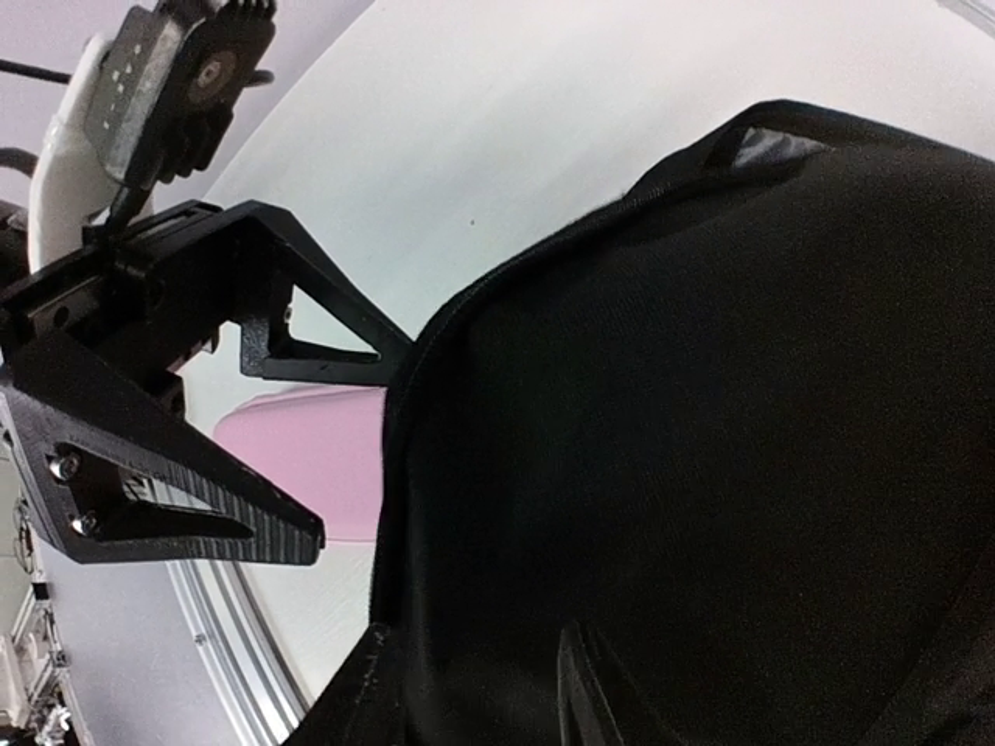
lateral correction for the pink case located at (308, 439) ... left
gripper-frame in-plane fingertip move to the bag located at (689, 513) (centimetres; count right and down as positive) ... [6.1, 2.1]
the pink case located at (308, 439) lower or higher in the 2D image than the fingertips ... higher
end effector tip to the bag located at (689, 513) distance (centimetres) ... 8.8
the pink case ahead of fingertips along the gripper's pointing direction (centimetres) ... 21.4
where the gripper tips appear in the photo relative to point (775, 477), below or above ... below
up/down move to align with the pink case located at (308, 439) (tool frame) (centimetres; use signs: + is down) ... 9.5
